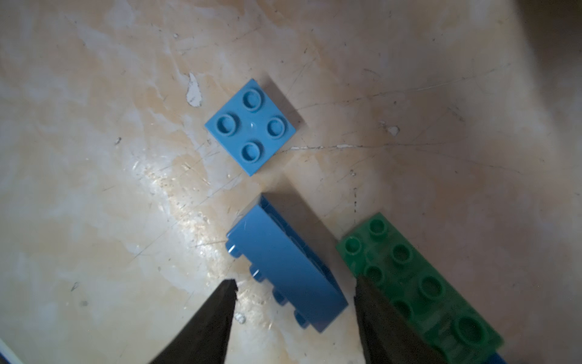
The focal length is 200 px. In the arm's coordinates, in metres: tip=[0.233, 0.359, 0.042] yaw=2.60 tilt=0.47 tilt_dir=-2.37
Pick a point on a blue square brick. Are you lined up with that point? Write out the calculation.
Blue square brick: at (251, 128)
Going straight down, the gripper lands at: (293, 293)
Error right in the picture ≈ -0.020 m
Error up in the picture ≈ 0.073 m
Picture right, in the arm's axes = (cos(yaw), sin(yaw)) = (cos(2.60), sin(2.60)) = (-0.857, 0.516)
Picture up, in the arm's axes = (-sin(yaw), cos(yaw)) = (-0.516, -0.857)
Move = error right * picture right + error up * picture up = -0.020 * (-0.857, 0.516) + 0.073 * (-0.516, -0.857) = (-0.021, -0.073) m
New position = tip + move = (0.233, 0.359) + (-0.021, -0.073) = (0.212, 0.286) m
Distance to move = sqrt((-0.021)^2 + (-0.073)^2) = 0.076 m
Lined up (within 0.02 m)? 0.076 >= 0.02, so no
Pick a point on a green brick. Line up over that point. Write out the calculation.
Green brick: at (379, 254)
Going straight down, the gripper lands at: (293, 293)
Error right in the picture ≈ 0.045 m
Error up in the picture ≈ 0.015 m
Picture right, in the arm's axes = (cos(yaw), sin(yaw)) = (cos(2.60), sin(2.60)) = (-0.857, 0.516)
Picture up, in the arm's axes = (-sin(yaw), cos(yaw)) = (-0.516, -0.857)
Move = error right * picture right + error up * picture up = 0.045 * (-0.857, 0.516) + 0.015 * (-0.516, -0.857) = (-0.046, 0.010) m
New position = tip + move = (0.233, 0.359) + (-0.046, 0.010) = (0.187, 0.369) m
Distance to move = sqrt((-0.046)^2 + 0.010^2) = 0.047 m
Lined up before the move (within 0.02 m)? 0.047 >= 0.02, so no
